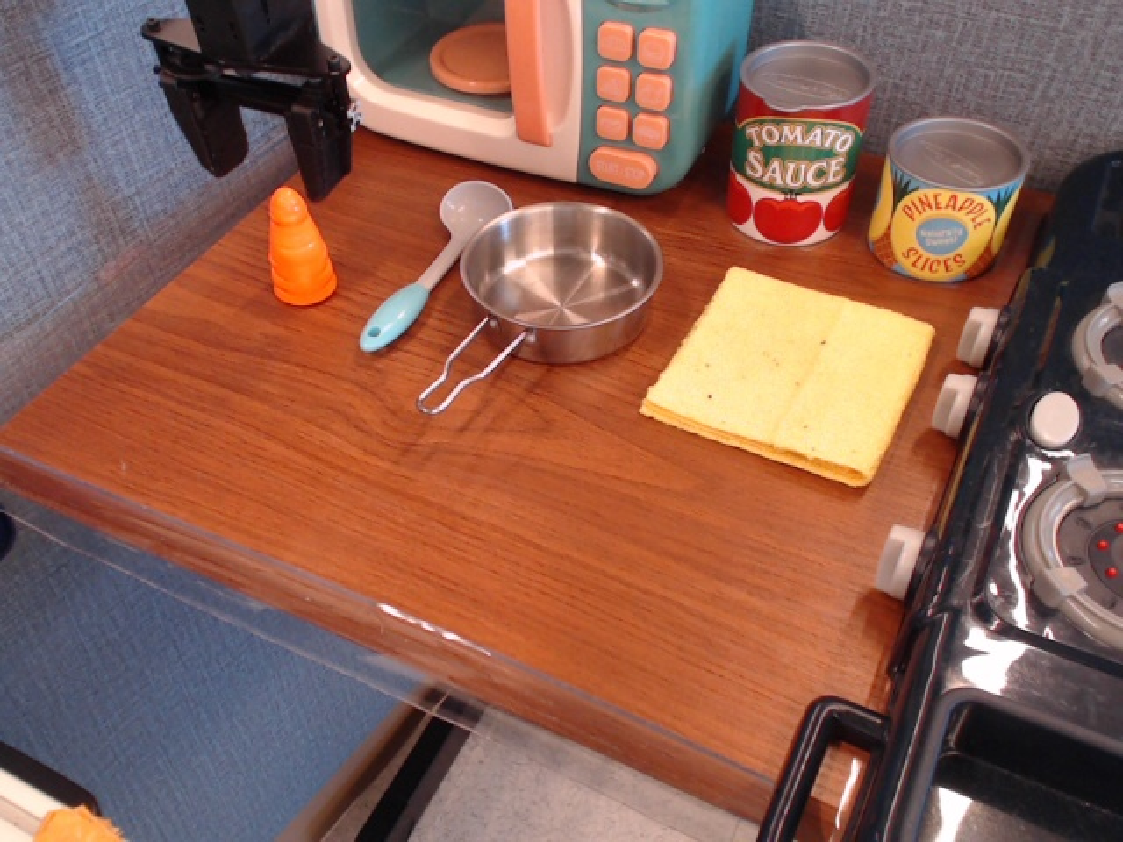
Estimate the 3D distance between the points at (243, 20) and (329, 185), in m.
0.08
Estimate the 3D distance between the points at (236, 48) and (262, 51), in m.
0.01
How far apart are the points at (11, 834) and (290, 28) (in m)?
0.33
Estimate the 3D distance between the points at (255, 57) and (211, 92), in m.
0.04
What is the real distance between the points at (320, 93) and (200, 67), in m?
0.07
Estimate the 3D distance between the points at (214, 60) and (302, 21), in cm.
4.2
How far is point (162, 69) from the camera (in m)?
0.47
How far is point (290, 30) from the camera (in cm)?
45.4
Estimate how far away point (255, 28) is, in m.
0.43
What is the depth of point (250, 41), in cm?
43.3
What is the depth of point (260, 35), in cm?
43.8
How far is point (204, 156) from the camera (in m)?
0.49
